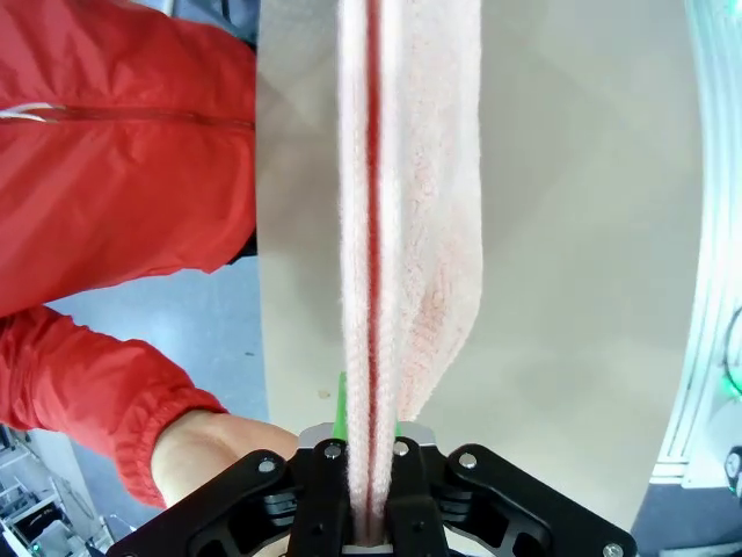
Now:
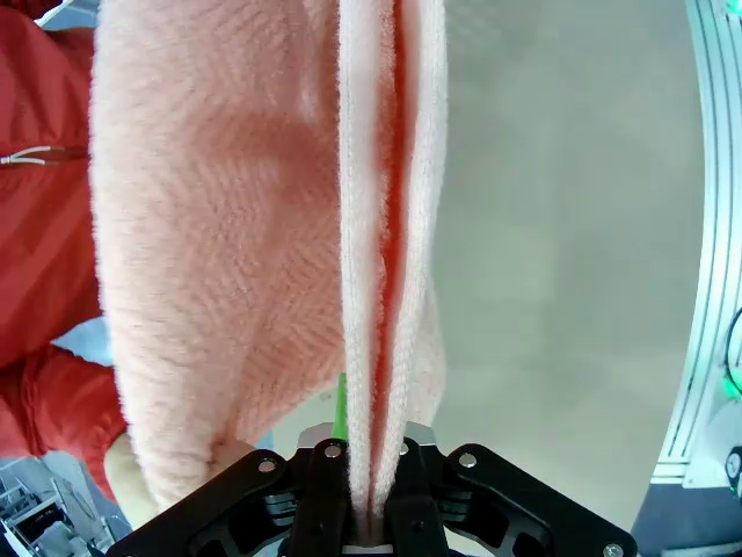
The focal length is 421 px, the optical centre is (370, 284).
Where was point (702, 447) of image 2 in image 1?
[701, 446]
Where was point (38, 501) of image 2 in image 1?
[37, 500]
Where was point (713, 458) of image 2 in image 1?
[713, 458]
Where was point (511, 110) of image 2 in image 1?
[511, 109]
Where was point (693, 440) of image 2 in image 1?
[693, 439]
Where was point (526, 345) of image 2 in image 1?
[525, 344]
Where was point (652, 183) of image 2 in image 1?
[651, 182]
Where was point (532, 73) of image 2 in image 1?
[532, 72]
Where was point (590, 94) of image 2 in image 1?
[590, 93]
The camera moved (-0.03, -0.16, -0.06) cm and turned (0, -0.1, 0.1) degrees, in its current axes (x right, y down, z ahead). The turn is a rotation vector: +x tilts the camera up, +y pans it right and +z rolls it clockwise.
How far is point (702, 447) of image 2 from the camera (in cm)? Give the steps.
Same point in image 1: (701, 446)
Lens distortion: too large to triangulate
Estimated depth ≈ 54.3 cm
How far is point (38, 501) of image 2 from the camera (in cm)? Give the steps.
Same point in image 1: (37, 500)
Lens distortion: too large to triangulate
Estimated depth ≈ 321.2 cm
